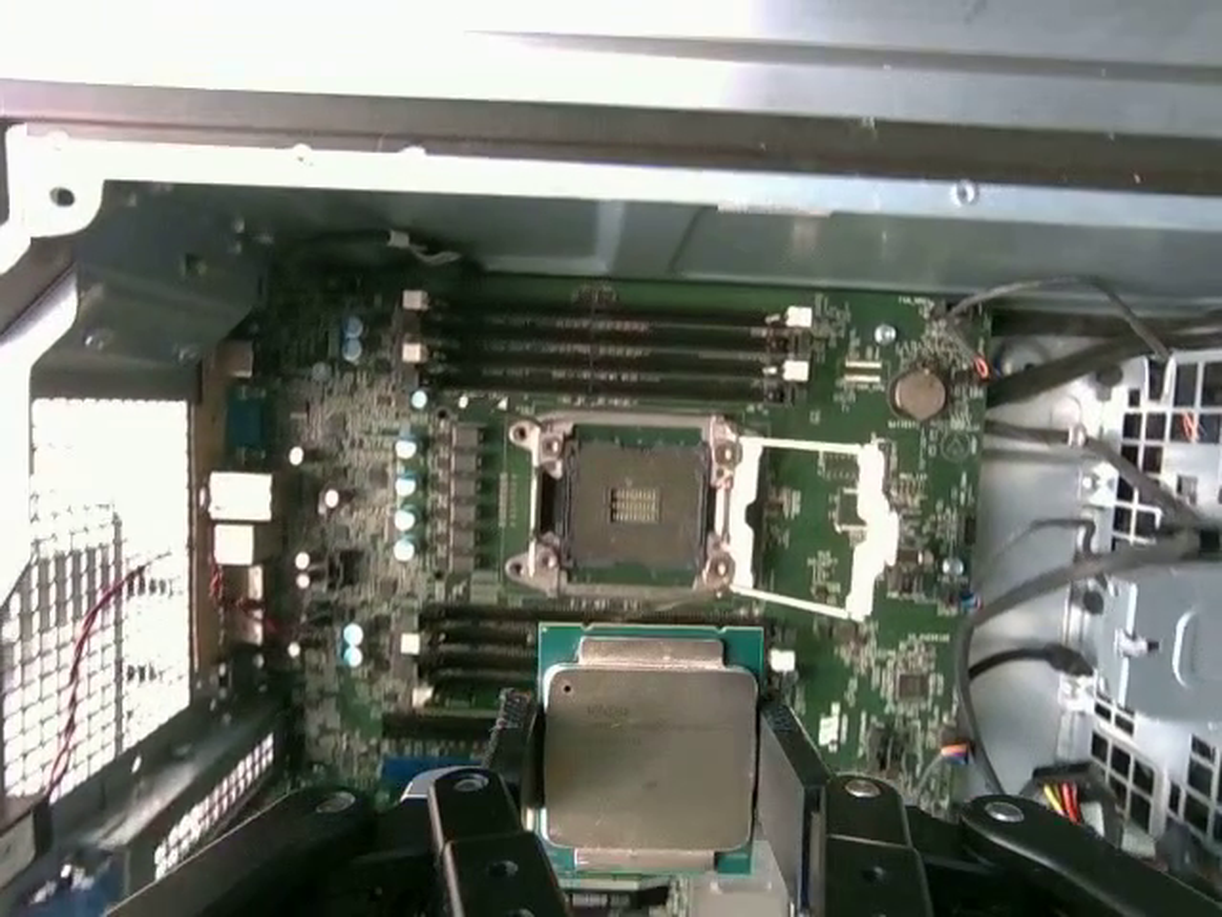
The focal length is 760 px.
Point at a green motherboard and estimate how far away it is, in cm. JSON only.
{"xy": [531, 449], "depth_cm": 30.9}
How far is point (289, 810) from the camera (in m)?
0.099
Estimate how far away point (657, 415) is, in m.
0.309
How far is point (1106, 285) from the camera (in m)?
0.272
